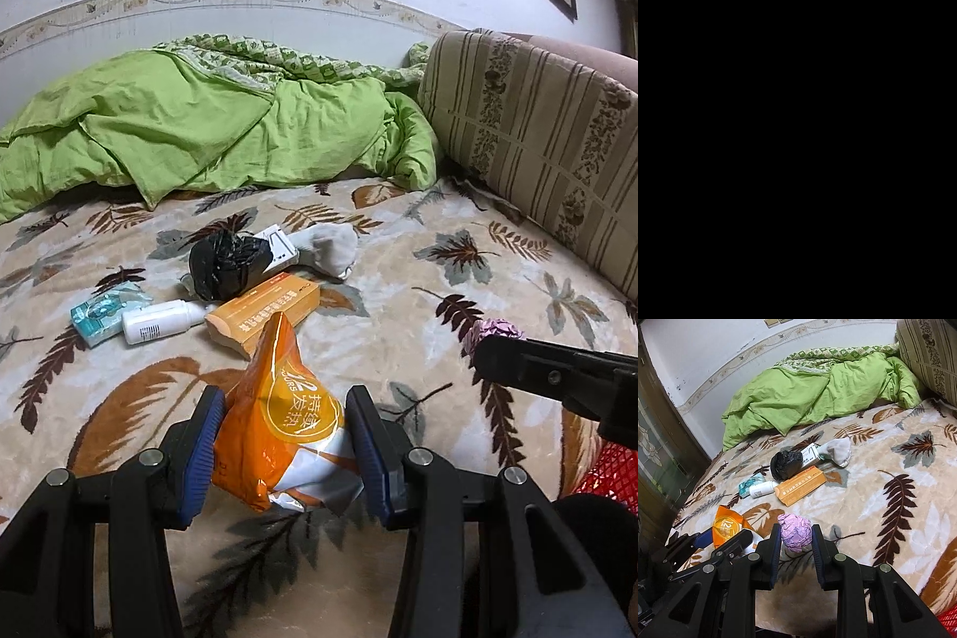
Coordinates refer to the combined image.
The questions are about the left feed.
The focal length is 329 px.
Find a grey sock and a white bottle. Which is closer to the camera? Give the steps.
Grey sock: pixel (330, 250), depth ≈ 34.1 cm
White bottle: pixel (163, 322), depth ≈ 27.0 cm
Depths: 27.0 < 34.1
Answer: white bottle
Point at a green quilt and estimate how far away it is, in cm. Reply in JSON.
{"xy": [203, 136], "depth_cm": 52.7}
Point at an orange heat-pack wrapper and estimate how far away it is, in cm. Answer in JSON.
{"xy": [283, 424], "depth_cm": 9.3}
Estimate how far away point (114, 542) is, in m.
0.045
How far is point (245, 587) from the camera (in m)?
0.125
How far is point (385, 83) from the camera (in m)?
0.699
